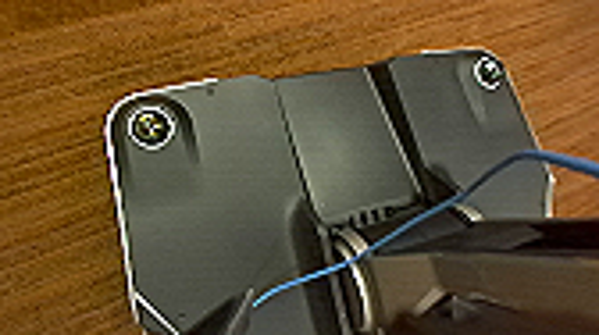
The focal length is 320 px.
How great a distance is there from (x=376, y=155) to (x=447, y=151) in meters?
0.113

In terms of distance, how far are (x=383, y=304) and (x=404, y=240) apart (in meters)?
0.069

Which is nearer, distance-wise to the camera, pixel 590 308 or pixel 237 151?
pixel 590 308

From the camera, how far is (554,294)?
17.2cm

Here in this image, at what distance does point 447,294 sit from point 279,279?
19.9cm

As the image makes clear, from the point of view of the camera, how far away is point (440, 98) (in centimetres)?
53.4

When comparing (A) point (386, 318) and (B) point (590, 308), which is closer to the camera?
(B) point (590, 308)

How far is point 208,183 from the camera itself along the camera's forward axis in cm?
41.9

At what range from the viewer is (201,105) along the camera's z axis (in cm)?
44.3

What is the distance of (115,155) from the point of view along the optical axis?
0.406m

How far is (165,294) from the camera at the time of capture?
1.245ft

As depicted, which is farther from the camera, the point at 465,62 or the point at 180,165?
the point at 465,62

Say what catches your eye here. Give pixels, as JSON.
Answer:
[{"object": "thin blue cable", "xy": [411, 222]}]

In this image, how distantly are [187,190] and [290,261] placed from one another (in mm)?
159

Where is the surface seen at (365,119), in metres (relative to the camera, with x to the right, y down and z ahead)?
(0.108, -0.079, 0.531)

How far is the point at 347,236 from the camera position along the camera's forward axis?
35.9cm

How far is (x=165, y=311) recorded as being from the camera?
1.228 ft

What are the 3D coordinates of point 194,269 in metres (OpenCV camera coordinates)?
(-0.127, 0.123, 0.390)
